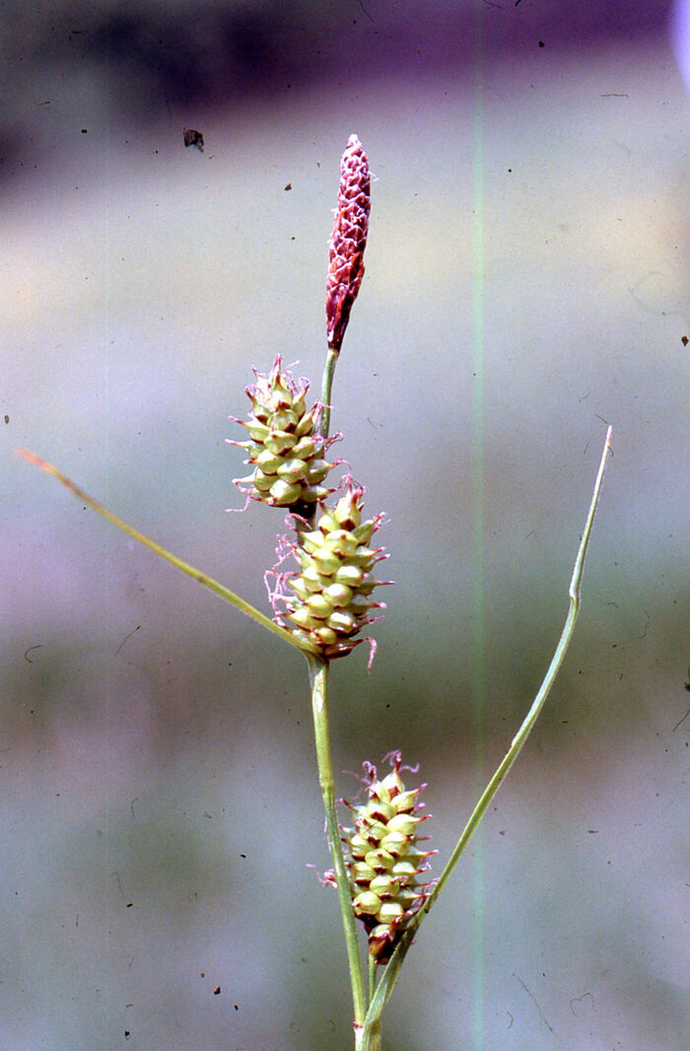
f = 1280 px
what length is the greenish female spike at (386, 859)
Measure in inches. About 0.6in, I think.
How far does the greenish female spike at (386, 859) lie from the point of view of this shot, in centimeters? The camera is 9.8cm from the greenish female spike at (386, 859).
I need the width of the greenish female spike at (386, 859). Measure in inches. Close to 0.3in.
